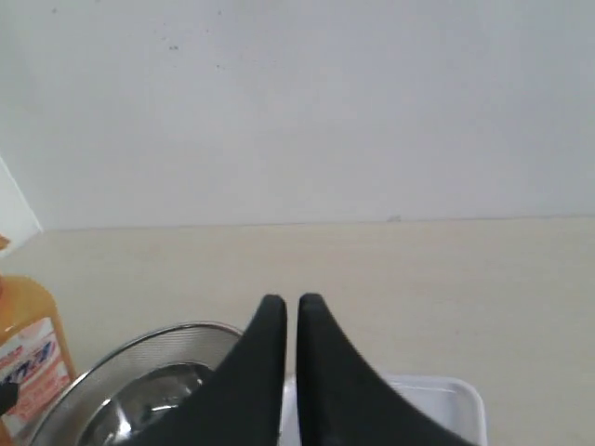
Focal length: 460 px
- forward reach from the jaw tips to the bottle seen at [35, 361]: 23.1 centimeters
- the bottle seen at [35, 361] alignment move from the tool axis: 22.4 centimeters to the left; 19.8 centimeters down
